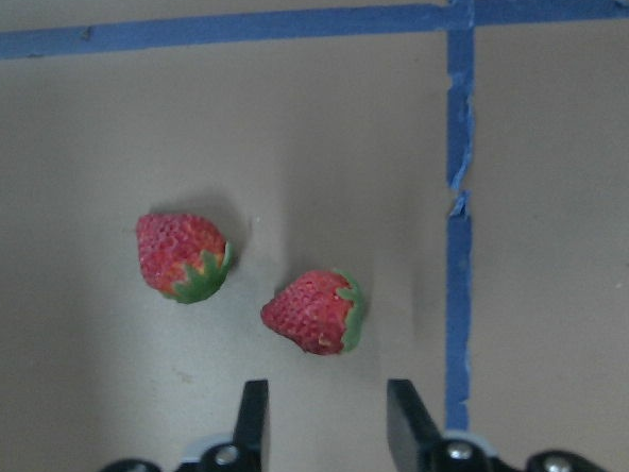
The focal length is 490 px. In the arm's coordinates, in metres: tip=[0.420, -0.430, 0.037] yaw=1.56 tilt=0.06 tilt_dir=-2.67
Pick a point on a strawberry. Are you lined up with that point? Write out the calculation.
Strawberry: pixel (316, 313)
Spot straight below the gripper: (324, 372)
Offset right in the picture ~ -0.003 m
Offset up in the picture ~ 0.029 m
Picture right, in the arm's axes = (cos(yaw), sin(yaw)) = (cos(1.56), sin(1.56)) = (0.011, 1.000)
Picture up, in the arm's axes = (-sin(yaw), cos(yaw)) = (-1.000, 0.011)
Move = offset right * picture right + offset up * picture up = -0.003 * (0.011, 1.000) + 0.029 * (-1.000, 0.011) = (-0.029, -0.003) m
Goal = tip + move = (0.420, -0.430) + (-0.029, -0.003) = (0.391, -0.433) m
Distance to move = sqrt((-0.029)**2 + (-0.003)**2) = 0.029 m
Lined up (within 0.02 m)? 0.029 >= 0.02, so no
